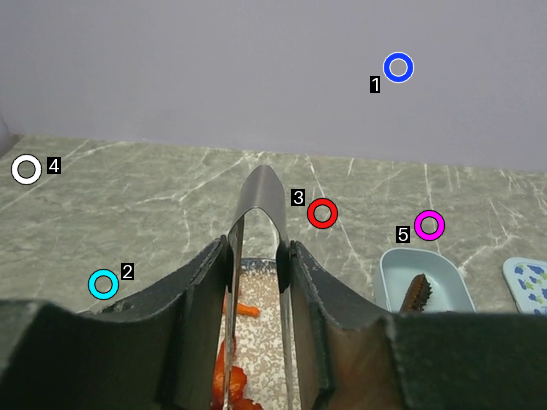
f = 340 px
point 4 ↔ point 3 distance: 49.2 cm
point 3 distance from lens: 53.2 cm
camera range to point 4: 54.8 cm
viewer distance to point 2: 40.3 cm
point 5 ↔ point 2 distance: 47.9 cm
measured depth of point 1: 55.3 cm
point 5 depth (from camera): 53.4 cm
